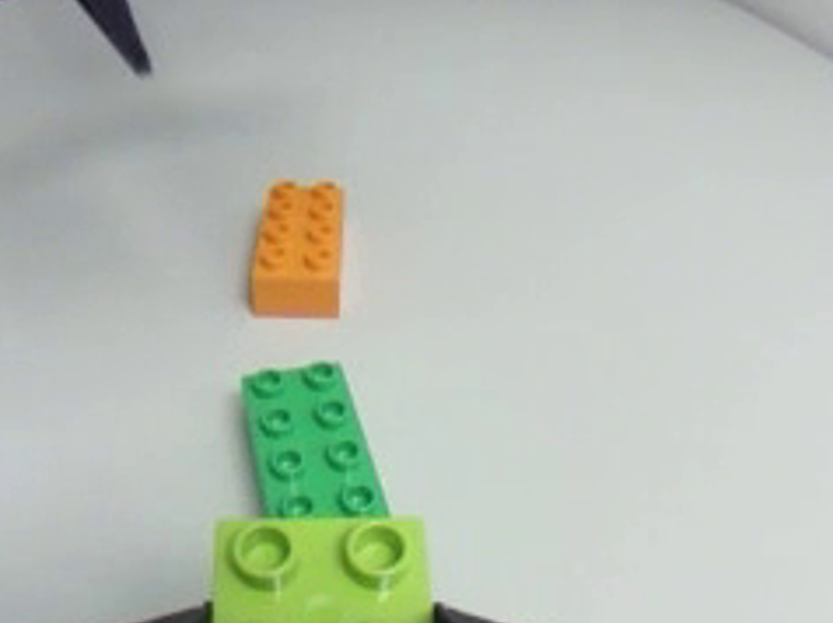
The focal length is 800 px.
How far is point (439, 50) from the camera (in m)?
0.485
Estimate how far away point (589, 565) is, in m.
0.220
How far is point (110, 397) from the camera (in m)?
0.264
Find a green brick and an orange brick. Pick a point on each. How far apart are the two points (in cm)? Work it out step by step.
Green brick: at (302, 421), depth ≈ 23.5 cm
Orange brick: at (302, 225), depth ≈ 29.9 cm
Difference across the image ≈ 7.5 cm
Depth difference = 29.9 - 23.5 = 6.4 cm
Straight-line distance = √(difference across the image² + depth difference²) = √(7.5² + 6.4²) = 9.9 cm
